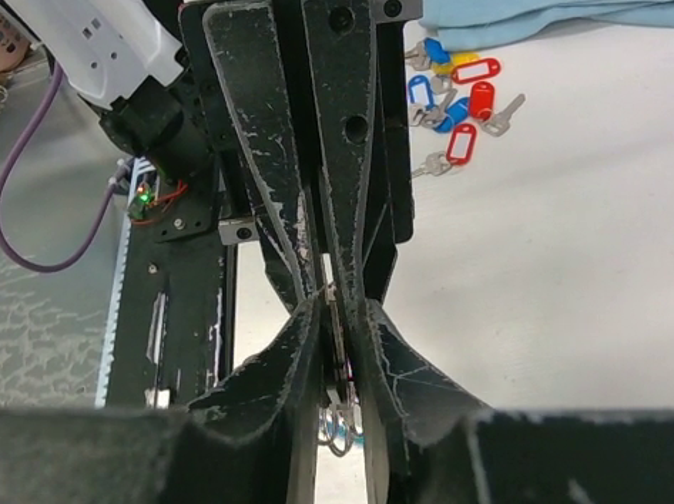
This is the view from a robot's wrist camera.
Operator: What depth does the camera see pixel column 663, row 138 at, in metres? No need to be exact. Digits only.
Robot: 0.45
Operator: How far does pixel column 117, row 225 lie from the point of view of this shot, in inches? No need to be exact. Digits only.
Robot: 24
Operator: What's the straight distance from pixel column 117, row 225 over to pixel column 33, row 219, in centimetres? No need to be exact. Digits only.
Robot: 14
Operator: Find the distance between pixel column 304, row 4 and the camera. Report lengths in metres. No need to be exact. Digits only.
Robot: 0.16
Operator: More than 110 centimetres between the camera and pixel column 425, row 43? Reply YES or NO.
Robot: NO.
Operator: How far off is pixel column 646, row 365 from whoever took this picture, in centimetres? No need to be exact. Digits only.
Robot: 38
